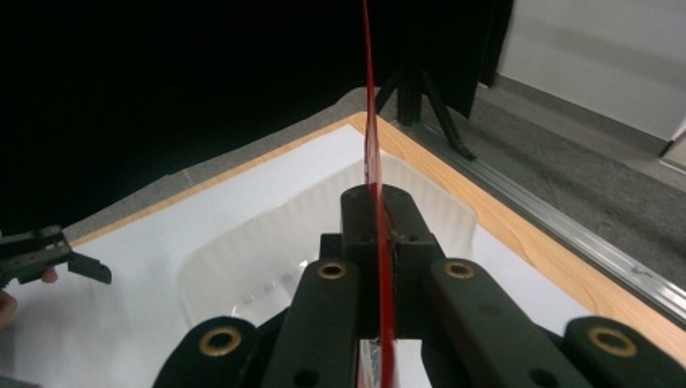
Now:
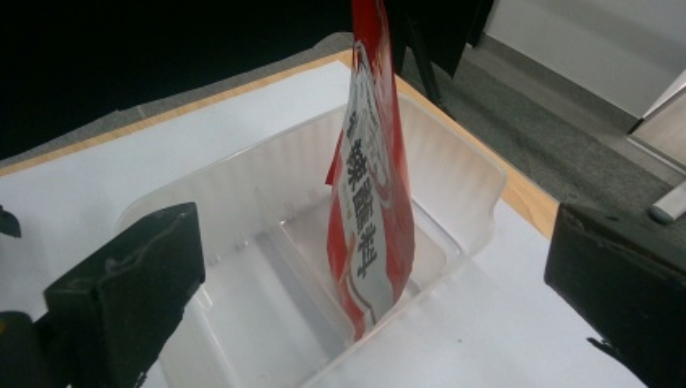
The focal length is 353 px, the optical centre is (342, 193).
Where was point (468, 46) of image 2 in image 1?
[482, 87]
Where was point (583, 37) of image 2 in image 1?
[595, 69]
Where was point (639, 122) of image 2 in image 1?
[669, 144]
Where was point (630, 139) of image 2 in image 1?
[662, 162]
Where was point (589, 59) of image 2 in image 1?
[605, 88]
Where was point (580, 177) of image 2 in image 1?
[611, 204]
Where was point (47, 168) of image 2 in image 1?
[121, 233]
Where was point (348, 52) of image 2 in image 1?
[359, 115]
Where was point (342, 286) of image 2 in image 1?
hidden
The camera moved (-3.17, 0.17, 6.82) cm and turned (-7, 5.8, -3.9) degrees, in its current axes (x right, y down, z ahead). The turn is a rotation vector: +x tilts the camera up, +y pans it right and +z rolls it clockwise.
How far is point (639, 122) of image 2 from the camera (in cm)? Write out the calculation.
In image 1: (669, 144)
Lens distortion: small
Without the rotation = (669, 144) rotated by (7, -5.8, 3.9) degrees = (617, 125)
Parallax in x = 617 − 639 = -22 px
Pixels from centre = 617 − 342 = 275 px
Depth = (focal length × move right − pixels from centre × move ahead) ÷ parallax = (353 × (-3.17) − 275 × 6.82) ÷ (-22) = (-1119.01 − 1875.5) ÷ (-22) = -2994.51 ÷ (-22) = 136.1 cm
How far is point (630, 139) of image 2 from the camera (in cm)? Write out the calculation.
In image 1: (662, 162)
Lens distortion: small
Without the rotation = (662, 162) rotated by (7, -5.8, 3.9) degrees = (609, 142)
Parallax in x = 609 − 630 = -21 px
Pixels from centre = 609 − 342 = 267 px
Depth = (focal length × move right − pixels from centre × move ahead) ÷ parallax = (353 × (-3.17) − 267 × 6.82) ÷ (-21) = (-1119.01 − 1820.94) ÷ (-21) = -2939.95 ÷ (-21) = 140.0 cm
